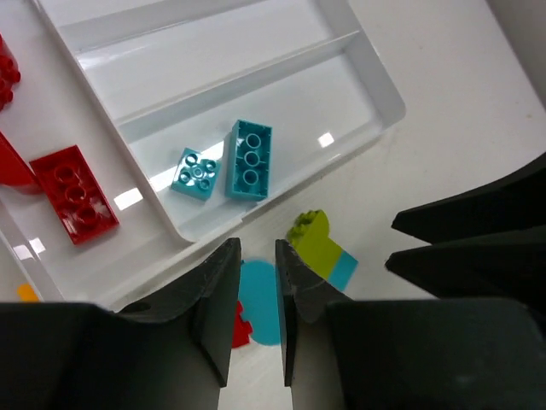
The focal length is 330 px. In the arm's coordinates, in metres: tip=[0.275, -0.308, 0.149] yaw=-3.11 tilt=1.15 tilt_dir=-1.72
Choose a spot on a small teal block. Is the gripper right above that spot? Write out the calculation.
Small teal block: at (196, 174)
Spot straight below the gripper: (205, 265)
Offset right in the image ≈ -0.015 m
Offset up in the image ≈ 0.069 m
Image right, in the arm's axes = (cos(yaw), sin(yaw)) = (cos(-3.11), sin(-3.11)) = (-1.000, -0.032)
Image up, in the arm's axes = (-sin(yaw), cos(yaw)) = (0.032, -1.000)
Move = offset right · image right + offset up · image up = -0.015 · (-1.000, -0.032) + 0.069 · (0.032, -1.000) = (0.017, -0.069) m
Goal = tip + move = (0.275, -0.308) + (0.017, -0.069) = (0.292, -0.377) m
Length of the move = √(0.017² + (-0.069)²) = 0.071 m
Lined up (within 0.02 m)? 0.071 ≥ 0.02, so no
